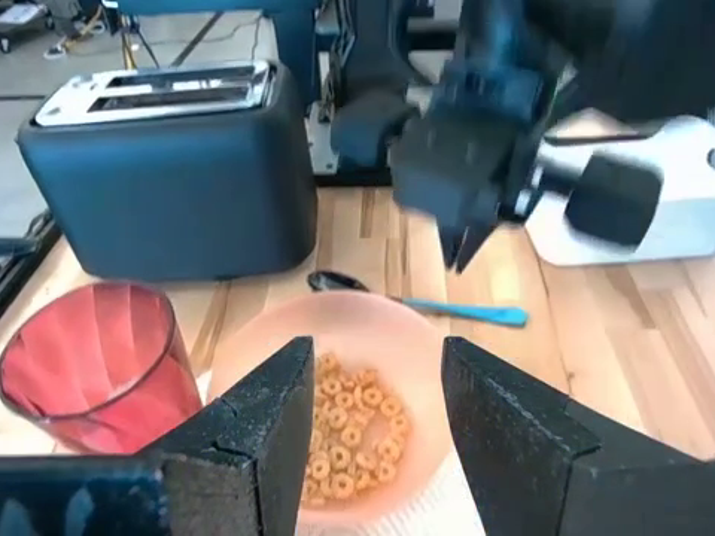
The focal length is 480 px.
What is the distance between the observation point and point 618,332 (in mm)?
447

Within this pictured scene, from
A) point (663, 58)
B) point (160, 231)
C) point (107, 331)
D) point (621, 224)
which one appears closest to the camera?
point (663, 58)

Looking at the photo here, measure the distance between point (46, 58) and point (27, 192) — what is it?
185.5 cm

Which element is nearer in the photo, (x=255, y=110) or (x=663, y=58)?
(x=663, y=58)

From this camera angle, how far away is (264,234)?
458mm

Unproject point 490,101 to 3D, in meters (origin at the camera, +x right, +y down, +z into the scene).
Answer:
(0.065, -0.082, 0.241)

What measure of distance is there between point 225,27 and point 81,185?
378.3 centimetres

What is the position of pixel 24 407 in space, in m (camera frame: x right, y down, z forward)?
(-0.163, 0.068, 0.226)

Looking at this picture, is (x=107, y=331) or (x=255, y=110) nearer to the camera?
(x=107, y=331)

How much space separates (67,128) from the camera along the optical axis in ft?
1.27

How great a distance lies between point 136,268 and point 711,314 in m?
0.56

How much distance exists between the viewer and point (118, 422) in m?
0.23

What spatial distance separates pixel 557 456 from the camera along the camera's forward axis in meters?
0.06

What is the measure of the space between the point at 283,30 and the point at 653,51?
2.779 feet

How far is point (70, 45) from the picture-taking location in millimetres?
3621

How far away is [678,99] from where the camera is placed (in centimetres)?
18.4

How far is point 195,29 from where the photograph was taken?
3626 millimetres
